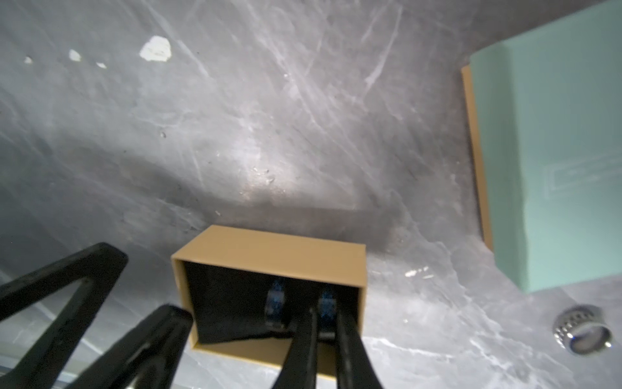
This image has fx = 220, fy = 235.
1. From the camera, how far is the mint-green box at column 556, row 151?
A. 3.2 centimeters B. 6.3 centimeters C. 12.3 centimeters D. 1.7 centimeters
B
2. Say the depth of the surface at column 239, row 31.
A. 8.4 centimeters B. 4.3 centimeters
A
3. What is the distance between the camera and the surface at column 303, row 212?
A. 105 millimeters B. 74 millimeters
A
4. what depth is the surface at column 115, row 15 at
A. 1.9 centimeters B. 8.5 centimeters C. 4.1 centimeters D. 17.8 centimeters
B
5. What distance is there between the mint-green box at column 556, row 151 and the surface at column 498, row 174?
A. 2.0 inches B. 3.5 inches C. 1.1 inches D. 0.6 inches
D
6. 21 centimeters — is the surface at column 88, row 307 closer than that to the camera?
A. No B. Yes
B
